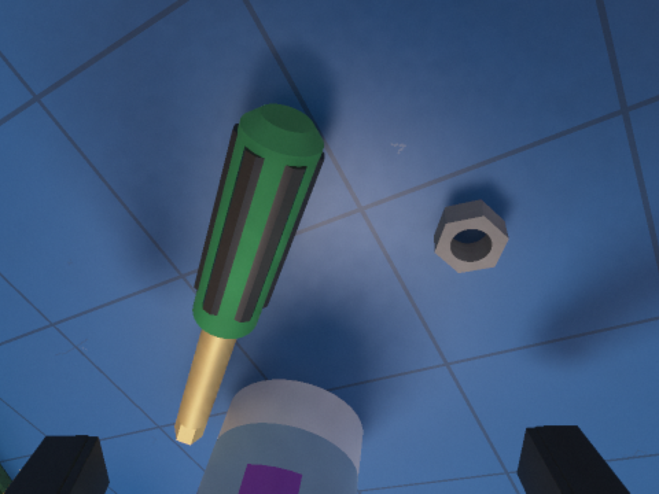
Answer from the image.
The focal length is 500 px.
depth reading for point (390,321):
13 cm
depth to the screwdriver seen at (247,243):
10 cm
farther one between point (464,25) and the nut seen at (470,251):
the nut seen at (470,251)
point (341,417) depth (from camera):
14 cm
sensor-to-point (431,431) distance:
15 cm
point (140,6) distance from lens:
9 cm
